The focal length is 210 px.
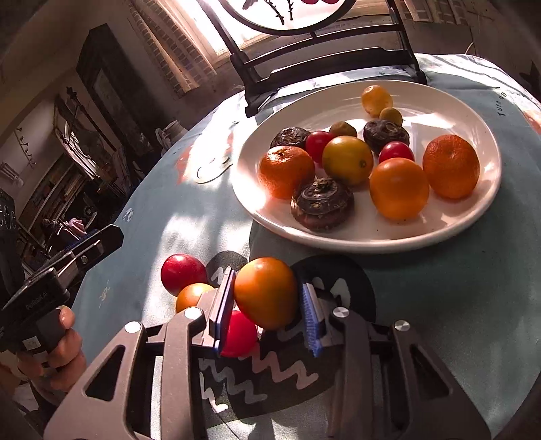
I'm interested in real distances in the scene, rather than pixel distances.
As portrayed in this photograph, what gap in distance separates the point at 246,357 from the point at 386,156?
165mm

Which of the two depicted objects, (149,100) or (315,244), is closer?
(315,244)

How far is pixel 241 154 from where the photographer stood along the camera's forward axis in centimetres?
20.9

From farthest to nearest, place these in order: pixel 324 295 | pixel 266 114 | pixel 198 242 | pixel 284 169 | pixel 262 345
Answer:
1. pixel 266 114
2. pixel 198 242
3. pixel 284 169
4. pixel 262 345
5. pixel 324 295

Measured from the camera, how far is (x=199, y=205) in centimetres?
25.2

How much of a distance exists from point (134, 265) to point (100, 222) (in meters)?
3.483

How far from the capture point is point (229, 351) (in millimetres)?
108

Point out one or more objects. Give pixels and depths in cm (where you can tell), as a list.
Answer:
- white plate (338,237)
- small red fruit (238,335): 10.6 cm
- small orange fruit (191,296): 12.7 cm

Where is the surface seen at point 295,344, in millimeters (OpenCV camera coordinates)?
(17, 74, 108)

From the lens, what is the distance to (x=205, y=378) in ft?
0.370

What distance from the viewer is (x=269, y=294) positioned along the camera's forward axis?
10.1 centimetres

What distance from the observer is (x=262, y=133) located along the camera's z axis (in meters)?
0.235

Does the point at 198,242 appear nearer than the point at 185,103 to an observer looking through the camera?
Yes

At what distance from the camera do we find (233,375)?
0.108 m

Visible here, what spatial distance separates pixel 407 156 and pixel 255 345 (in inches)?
6.39

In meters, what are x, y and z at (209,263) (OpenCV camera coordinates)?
(-0.053, 0.038, 0.182)

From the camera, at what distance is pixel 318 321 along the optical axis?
0.072 metres

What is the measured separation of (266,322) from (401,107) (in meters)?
0.263
